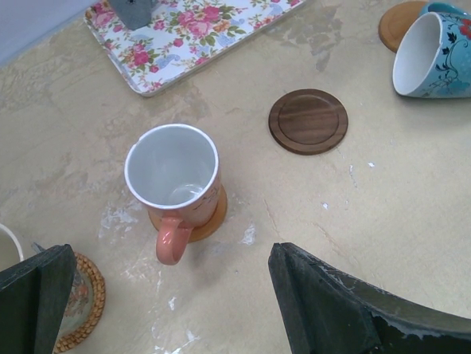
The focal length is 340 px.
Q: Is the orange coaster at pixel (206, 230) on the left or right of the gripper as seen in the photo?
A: Looks like right.
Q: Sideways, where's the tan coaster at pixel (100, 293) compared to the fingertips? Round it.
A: My estimate is 0.09 m to the left.
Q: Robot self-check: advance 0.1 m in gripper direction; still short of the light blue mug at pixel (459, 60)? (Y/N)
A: Y
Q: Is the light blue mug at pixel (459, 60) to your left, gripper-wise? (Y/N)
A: N
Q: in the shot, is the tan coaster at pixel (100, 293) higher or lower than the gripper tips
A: In the shot, the tan coaster at pixel (100, 293) appears lower than the gripper tips.
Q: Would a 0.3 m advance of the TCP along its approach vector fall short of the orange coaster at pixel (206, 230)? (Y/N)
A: N
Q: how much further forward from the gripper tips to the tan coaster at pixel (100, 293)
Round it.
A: Still 0.09 m.
